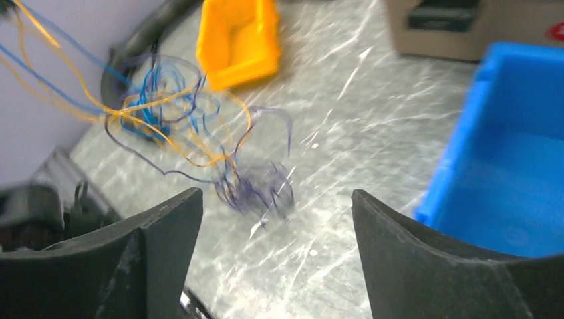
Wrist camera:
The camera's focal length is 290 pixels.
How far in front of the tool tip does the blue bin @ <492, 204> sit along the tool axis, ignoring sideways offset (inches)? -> 3 in.
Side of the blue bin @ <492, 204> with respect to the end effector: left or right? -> Right.
